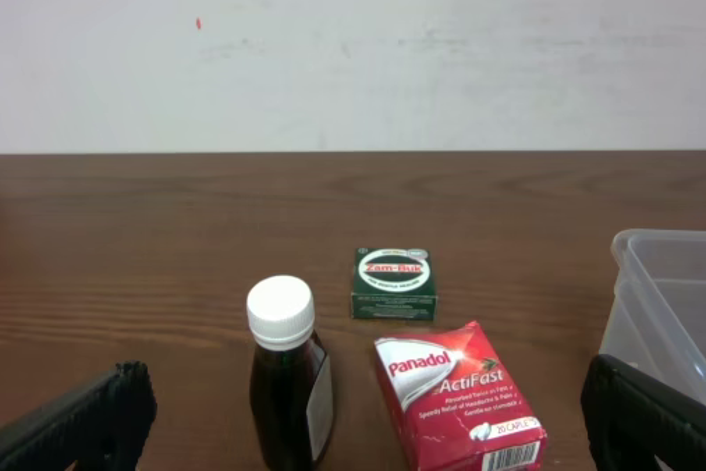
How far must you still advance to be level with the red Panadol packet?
About 8.8 cm.
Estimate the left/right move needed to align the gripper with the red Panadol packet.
Should be 5.8 cm to the right.
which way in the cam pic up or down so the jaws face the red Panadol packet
Shift down.
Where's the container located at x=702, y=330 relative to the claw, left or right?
I'm going with right.
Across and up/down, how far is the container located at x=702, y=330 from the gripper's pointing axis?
You'd move 22.2 cm to the right and 11.8 cm down.
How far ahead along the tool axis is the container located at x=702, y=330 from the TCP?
Around 15.7 cm to go.
